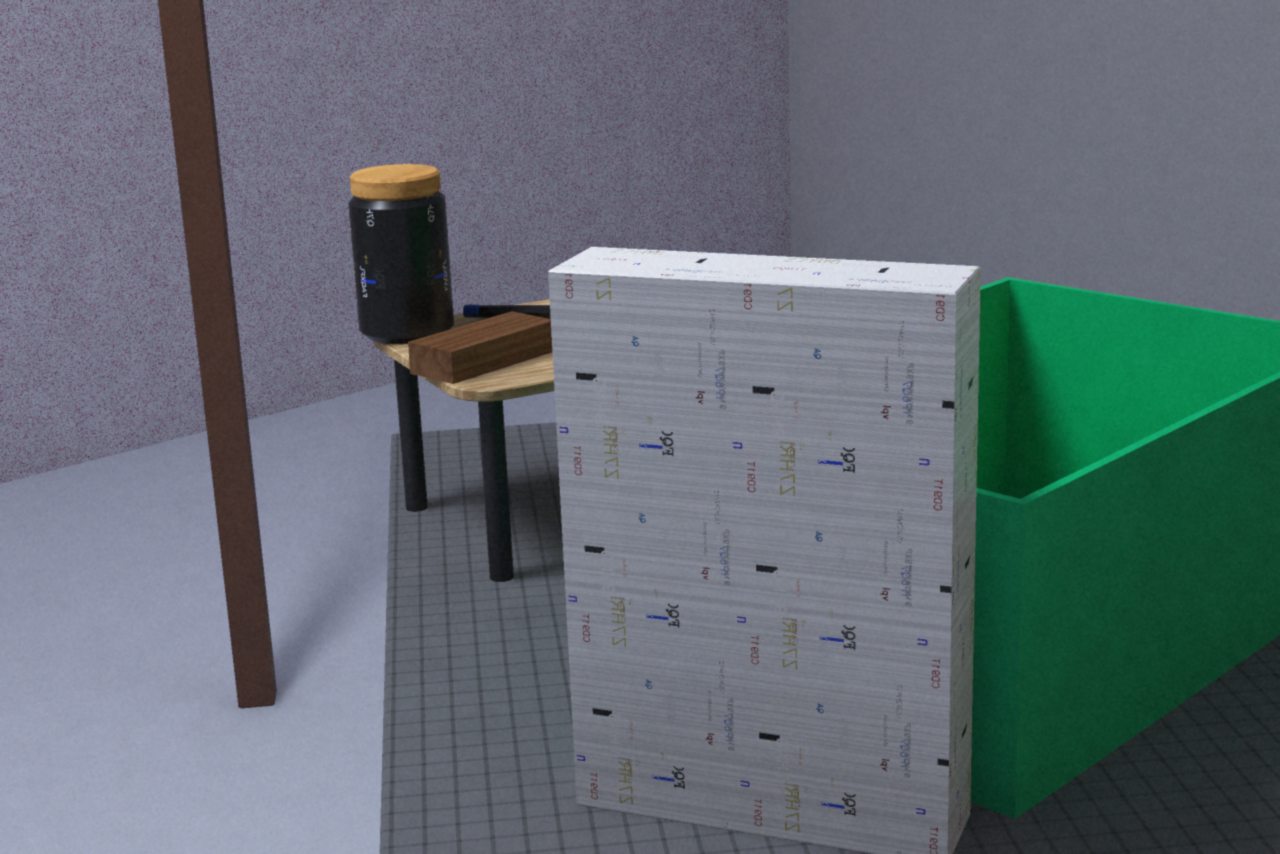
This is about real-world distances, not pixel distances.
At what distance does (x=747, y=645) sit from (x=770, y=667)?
15 mm

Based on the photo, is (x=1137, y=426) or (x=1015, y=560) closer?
(x=1015, y=560)

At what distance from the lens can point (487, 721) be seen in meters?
1.079

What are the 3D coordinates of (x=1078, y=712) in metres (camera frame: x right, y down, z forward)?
(0.229, 0.149, 0.982)

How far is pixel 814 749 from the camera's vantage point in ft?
3.021

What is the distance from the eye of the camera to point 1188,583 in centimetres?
104.6

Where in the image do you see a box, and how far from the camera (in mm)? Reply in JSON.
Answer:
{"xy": [770, 541], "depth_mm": 895}

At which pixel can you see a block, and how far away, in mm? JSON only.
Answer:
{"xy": [480, 347], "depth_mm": 1251}

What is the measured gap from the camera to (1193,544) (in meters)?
1.041

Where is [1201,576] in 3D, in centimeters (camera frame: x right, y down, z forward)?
(31.5, 8.4, 105.6)

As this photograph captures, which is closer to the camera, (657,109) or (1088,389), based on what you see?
(1088,389)

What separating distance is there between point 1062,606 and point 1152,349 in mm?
367

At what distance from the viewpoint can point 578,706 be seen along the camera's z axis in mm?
964

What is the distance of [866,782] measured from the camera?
3.004 ft

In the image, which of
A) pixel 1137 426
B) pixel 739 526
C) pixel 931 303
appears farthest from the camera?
pixel 1137 426

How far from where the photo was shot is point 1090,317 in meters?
1.287

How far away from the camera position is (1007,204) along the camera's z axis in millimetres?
4529

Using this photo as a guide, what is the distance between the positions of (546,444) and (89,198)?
249.7cm

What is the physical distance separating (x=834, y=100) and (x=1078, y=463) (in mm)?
3669
